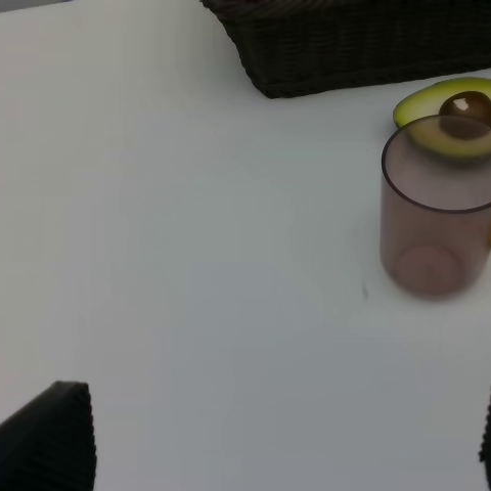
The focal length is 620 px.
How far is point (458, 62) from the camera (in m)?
0.481
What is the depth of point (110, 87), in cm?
49.9
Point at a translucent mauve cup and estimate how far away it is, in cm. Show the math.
Position in the image: (448, 186)
Endpoints: (447, 293), (453, 116)
Span in the image = √((453 - 447)² + (293 - 116)²) = 177 px
Real span ≈ 10.1 cm
Depth = focal length × real span / span in the image = 620 × 10.1 / 177 = 35.4 cm
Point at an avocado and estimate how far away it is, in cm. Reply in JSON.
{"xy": [487, 101], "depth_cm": 41.3}
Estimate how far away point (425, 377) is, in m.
0.343
